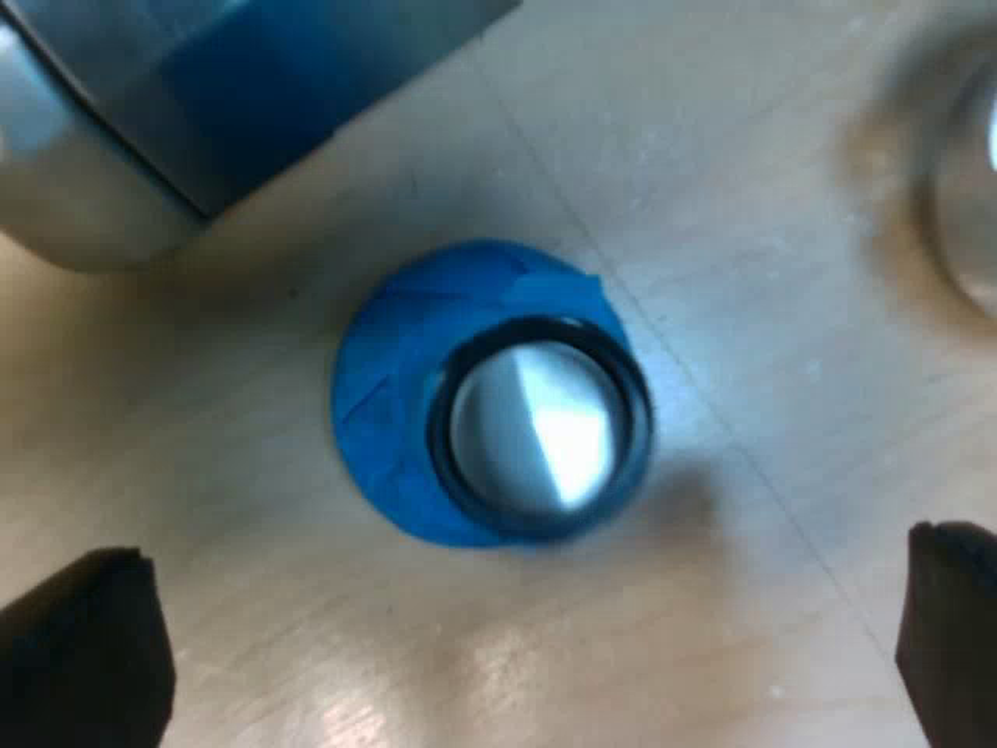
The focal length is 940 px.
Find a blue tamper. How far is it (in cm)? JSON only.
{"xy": [408, 401], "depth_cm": 14.8}
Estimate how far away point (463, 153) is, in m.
0.16
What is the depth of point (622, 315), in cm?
16.7
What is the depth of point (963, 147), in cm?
16.7
